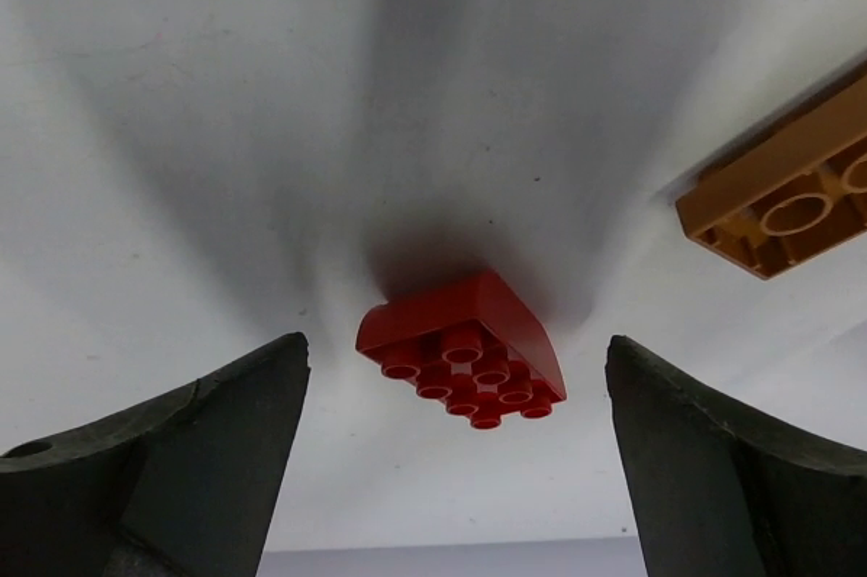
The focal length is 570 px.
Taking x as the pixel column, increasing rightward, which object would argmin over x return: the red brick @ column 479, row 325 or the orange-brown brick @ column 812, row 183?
the red brick

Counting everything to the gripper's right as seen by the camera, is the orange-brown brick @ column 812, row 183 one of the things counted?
yes

